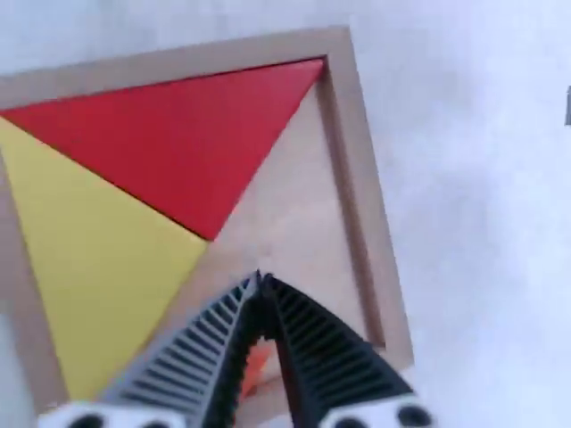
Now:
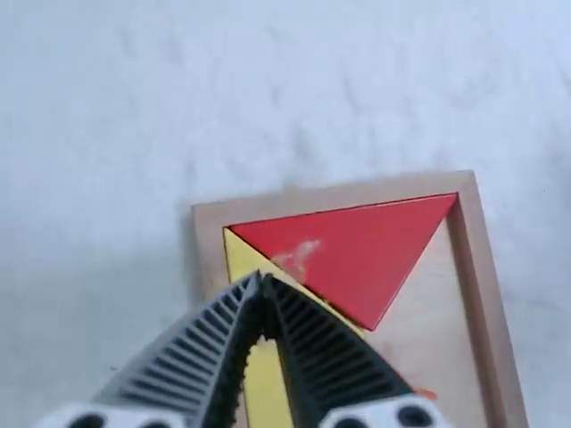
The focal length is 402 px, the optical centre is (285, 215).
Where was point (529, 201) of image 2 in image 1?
[425, 66]
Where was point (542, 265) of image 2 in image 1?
[437, 145]
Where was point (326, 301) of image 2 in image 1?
[156, 204]
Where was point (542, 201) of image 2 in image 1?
[442, 65]
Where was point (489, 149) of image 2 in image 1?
out of view
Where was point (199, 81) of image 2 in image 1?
out of view
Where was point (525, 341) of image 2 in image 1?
[414, 235]
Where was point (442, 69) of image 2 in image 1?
out of view
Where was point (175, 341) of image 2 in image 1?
on the gripper
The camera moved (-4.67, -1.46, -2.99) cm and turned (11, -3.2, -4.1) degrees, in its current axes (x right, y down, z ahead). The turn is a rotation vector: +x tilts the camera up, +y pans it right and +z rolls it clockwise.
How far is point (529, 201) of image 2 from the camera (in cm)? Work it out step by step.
In image 1: (425, 66)
Lens distortion: small
Without the rotation = (425, 66) rotated by (-11, 3.2, 4.1) degrees = (451, 157)
Disparity in x = 451 − 529 = -78 px
Pixels from centre = 451 − 285 = 166 px
Depth = (focal length × move right − pixels from centre × move ahead) / disparity = (402 × (-4.67) − 166 × (-2.99)) / (-78) = (-1877.34 − (-496.34)) / (-78) = -1381 / (-78) = 17.7 cm
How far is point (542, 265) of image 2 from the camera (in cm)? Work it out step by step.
In image 1: (437, 145)
Lens distortion: small
Without the rotation = (437, 145) rotated by (-11, 3.2, 4.1) degrees = (463, 234)
Disparity in x = 463 − 542 = -79 px
Pixels from centre = 463 − 285 = 178 px
Depth = (focal length × move right − pixels from centre × move ahead) / disparity = (402 × (-4.67) − 178 × (-2.99)) / (-79) = (-1877.34 − (-532.22)) / (-79) = -1345.12 / (-79) = 17.0 cm
